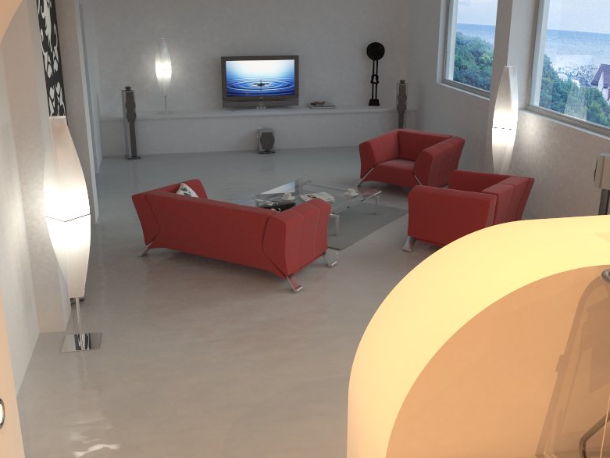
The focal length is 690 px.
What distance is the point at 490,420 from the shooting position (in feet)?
8.10

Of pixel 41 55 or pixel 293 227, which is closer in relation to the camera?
pixel 41 55

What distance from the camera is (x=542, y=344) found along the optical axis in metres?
2.41

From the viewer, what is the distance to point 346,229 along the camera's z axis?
803 cm

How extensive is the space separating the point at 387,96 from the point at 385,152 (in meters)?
3.56

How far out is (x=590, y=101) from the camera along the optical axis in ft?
24.6

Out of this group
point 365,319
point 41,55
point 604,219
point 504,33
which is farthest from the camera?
point 504,33

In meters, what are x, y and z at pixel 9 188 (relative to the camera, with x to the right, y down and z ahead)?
(-2.08, -0.28, 4.86)

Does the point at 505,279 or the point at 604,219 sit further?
the point at 604,219

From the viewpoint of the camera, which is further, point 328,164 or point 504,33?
point 328,164

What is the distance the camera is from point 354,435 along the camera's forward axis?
286 cm

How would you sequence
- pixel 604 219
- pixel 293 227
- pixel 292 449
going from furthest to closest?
pixel 293 227 → pixel 292 449 → pixel 604 219

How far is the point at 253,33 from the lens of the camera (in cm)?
1206

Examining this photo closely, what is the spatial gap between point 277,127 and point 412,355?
9913 millimetres

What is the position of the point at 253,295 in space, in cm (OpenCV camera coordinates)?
(-47, 61, 630)

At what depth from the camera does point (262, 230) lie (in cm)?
626

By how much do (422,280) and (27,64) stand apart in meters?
3.61

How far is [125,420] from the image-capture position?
4477 millimetres

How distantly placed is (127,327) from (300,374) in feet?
5.25

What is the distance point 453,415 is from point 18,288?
3.61m

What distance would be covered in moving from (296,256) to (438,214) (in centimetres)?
164

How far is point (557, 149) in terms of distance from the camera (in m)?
7.98

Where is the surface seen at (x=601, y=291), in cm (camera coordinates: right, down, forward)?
(102, 21, 239)
